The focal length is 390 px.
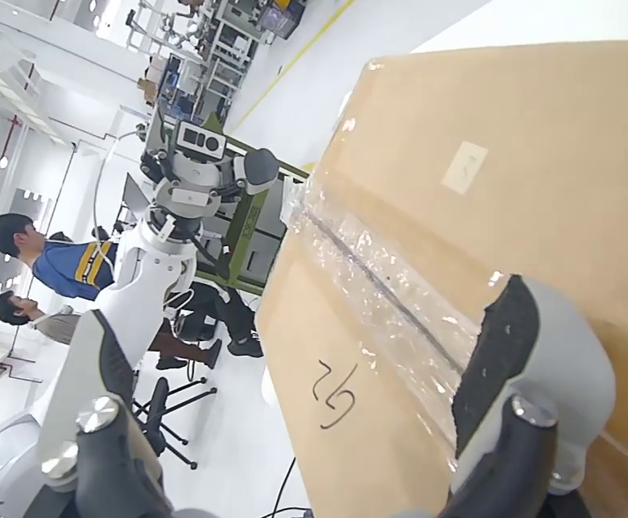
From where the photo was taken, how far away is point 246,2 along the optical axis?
436.9 cm

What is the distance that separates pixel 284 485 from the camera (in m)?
1.677

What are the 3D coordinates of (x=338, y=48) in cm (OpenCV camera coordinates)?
(16.8, -155.7, 292.7)

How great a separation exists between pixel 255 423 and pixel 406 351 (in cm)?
217.9

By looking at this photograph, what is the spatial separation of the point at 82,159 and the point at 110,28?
1947 mm

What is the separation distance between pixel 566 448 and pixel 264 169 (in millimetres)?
419

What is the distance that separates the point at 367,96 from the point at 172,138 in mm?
239

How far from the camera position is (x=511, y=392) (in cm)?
7.5

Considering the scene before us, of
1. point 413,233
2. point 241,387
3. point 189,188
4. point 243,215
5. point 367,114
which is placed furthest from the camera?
point 241,387

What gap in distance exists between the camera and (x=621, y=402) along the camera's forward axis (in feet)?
0.297

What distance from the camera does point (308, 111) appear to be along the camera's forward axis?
10.069 feet

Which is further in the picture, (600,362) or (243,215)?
(243,215)

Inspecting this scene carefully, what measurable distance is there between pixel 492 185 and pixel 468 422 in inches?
3.91

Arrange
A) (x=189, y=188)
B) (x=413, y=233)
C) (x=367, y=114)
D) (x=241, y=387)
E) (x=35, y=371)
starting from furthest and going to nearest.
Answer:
(x=35, y=371) → (x=241, y=387) → (x=189, y=188) → (x=367, y=114) → (x=413, y=233)

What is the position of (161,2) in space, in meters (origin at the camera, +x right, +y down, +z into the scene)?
(-2.169, -3.622, 5.541)

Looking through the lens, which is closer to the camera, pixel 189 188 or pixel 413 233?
pixel 413 233

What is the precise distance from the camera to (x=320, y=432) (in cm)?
21.2

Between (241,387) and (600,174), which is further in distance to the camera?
(241,387)

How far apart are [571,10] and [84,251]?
6.024 ft

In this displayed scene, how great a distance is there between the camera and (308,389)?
0.777 feet

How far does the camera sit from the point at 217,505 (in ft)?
7.237

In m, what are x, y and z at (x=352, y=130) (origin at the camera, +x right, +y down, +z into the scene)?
(0.025, -0.090, 0.278)

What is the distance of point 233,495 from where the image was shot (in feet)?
6.802
